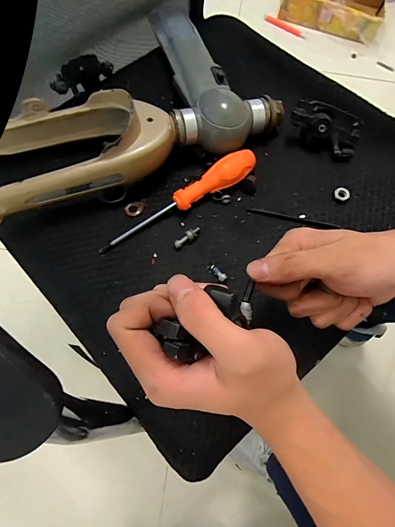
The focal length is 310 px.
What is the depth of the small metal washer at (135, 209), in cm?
34.8
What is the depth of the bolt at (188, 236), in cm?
33.6
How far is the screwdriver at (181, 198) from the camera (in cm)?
33.8
